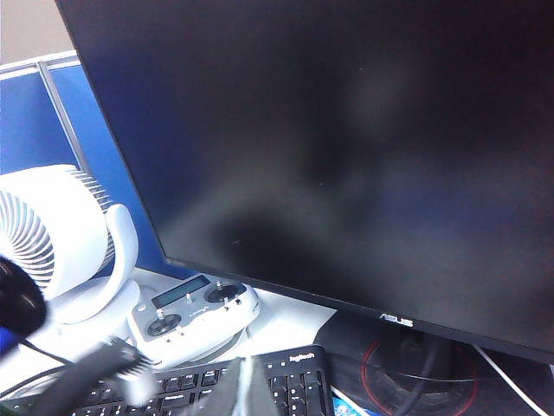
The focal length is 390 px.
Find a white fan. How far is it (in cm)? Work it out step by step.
Pixel: (62, 227)
Edge pixels: (14, 172), (115, 294)
Span in pixels = sqrt((115 - 14)^2 + (294 - 172)^2) = 158 px
Real span ≈ 23.8 cm
Depth = focal length * real span / span in pixels = 390 * 23.8 / 158 = 58.7 cm
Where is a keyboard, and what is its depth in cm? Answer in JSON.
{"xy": [297, 374], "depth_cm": 44.8}
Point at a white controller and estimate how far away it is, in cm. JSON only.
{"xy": [179, 321], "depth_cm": 53.6}
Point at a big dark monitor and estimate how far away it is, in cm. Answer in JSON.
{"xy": [339, 153], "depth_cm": 28.9}
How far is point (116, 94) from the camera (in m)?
0.392
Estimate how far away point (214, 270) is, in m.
0.468
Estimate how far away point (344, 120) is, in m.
0.273
